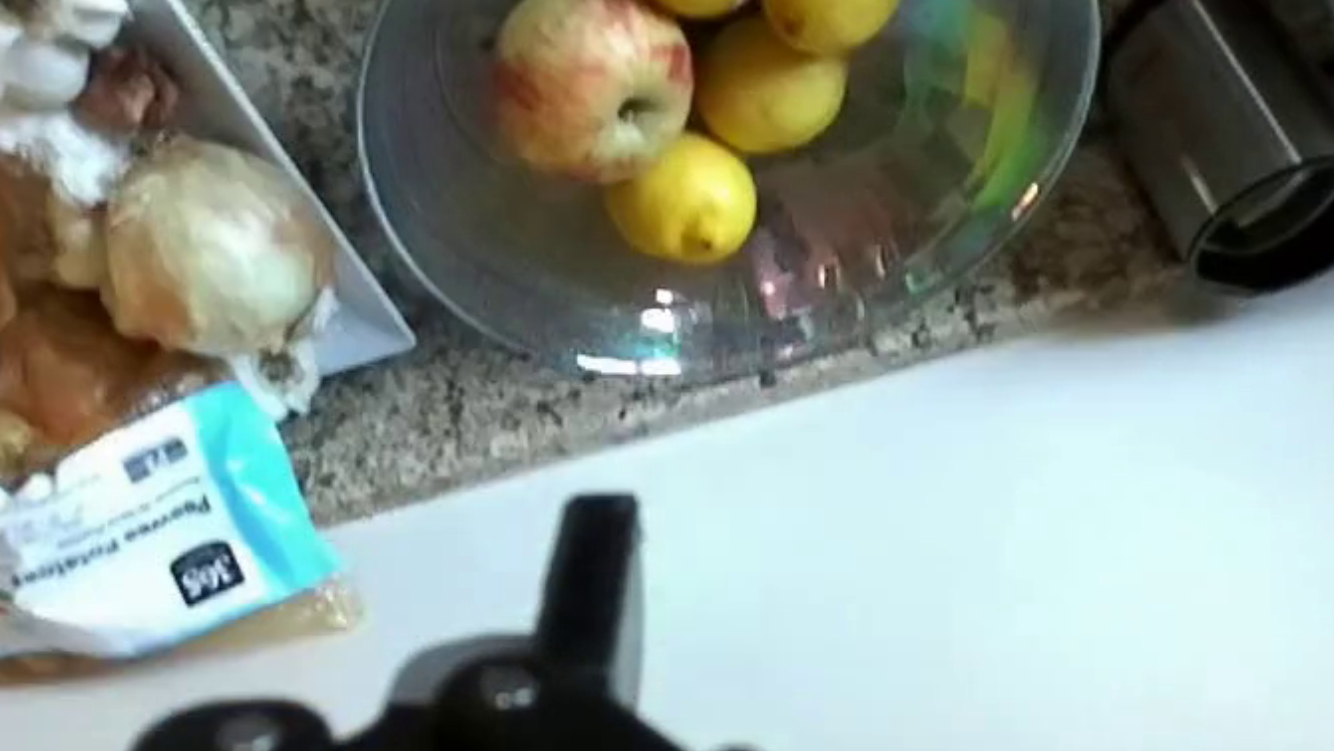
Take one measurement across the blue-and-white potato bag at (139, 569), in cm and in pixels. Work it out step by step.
Real span ≈ 9.9 cm
Endpoints: (99, 439), (163, 648)
Apparent span = √((163 − 99)² + (648 − 439)²) = 219 px
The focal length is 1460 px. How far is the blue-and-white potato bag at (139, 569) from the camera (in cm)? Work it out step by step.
Distance from the camera = focal length × real span / apparent span = 1460 × 9.9 / 219 = 66.0 cm
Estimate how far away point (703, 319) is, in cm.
66.0
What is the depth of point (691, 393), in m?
0.702
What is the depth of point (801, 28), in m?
0.589
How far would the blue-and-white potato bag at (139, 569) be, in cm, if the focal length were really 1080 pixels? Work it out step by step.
Distance from the camera = focal length × real span / apparent span = 1080 × 9.9 / 219 = 48.8 cm
